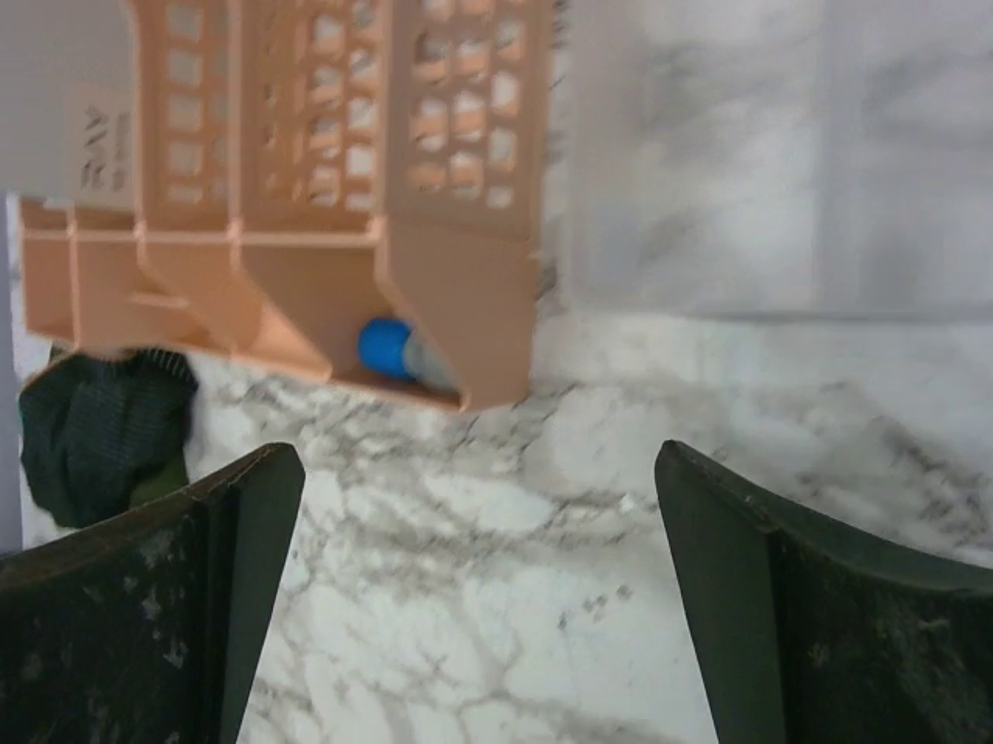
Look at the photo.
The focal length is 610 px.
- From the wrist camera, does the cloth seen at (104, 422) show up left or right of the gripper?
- The side of the gripper that the cloth is on is the left.
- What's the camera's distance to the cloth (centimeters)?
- Relative to the camera, the cloth sits at a depth of 41.7 cm.
